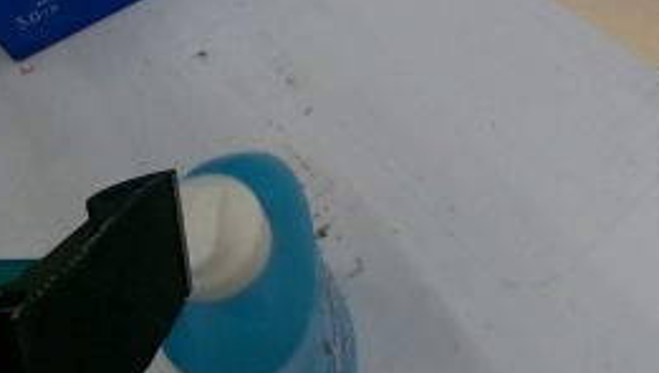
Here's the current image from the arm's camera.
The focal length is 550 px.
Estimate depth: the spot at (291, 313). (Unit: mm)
166 mm.
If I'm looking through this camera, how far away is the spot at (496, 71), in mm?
388 mm.
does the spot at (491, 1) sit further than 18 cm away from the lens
Yes.
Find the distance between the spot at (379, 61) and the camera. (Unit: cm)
40.4 cm.
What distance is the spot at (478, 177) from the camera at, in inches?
13.9 in.
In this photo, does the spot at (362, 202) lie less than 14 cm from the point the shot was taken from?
No.
